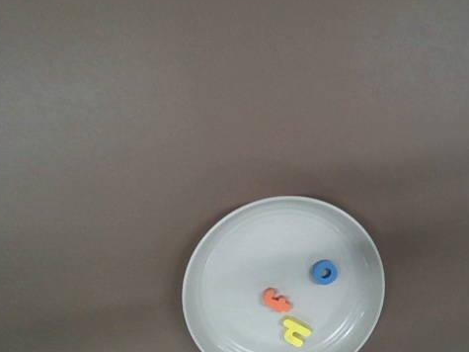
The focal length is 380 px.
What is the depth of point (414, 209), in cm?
39.1
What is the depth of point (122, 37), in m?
0.32
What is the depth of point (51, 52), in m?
0.32
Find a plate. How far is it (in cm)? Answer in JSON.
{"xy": [267, 245], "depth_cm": 37.6}
